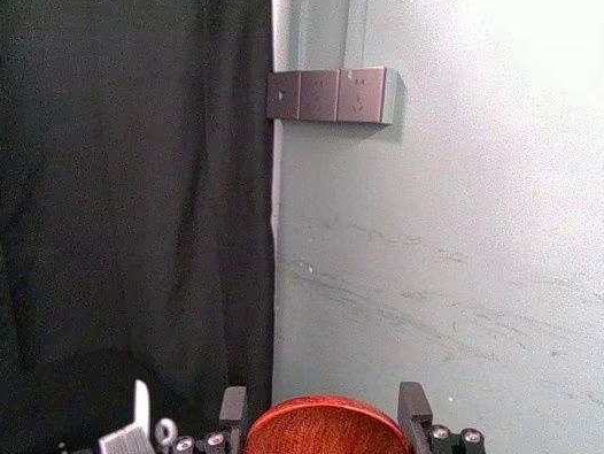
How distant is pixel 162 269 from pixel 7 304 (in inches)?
10.54

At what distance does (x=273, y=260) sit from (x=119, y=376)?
371 millimetres

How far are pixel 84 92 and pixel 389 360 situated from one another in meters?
0.699

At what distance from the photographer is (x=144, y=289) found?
883mm

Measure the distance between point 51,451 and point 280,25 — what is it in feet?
2.540

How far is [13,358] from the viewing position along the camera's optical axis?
0.773 meters

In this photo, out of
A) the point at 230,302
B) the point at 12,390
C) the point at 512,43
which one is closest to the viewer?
the point at 512,43

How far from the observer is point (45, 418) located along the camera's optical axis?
0.691m

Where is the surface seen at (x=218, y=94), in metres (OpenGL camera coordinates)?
(-0.158, 0.250, -0.856)

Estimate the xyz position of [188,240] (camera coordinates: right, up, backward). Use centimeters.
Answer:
(-22.5, -2.8, -89.5)

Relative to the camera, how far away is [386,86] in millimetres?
720

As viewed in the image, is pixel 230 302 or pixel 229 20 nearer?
pixel 229 20

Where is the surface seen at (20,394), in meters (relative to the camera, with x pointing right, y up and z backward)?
(-0.475, -0.283, -0.739)

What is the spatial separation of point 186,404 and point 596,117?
73.1 centimetres

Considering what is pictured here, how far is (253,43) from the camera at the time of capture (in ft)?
2.802

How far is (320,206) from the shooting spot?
2.895ft

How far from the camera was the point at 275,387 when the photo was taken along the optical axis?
1033 millimetres

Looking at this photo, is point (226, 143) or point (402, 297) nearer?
point (402, 297)

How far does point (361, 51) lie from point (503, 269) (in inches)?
16.77

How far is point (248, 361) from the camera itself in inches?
38.86

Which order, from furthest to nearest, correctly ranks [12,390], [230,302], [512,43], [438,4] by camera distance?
[230,302] → [12,390] → [438,4] → [512,43]

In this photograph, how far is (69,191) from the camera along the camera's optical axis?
764 mm

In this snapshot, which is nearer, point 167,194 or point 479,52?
point 479,52
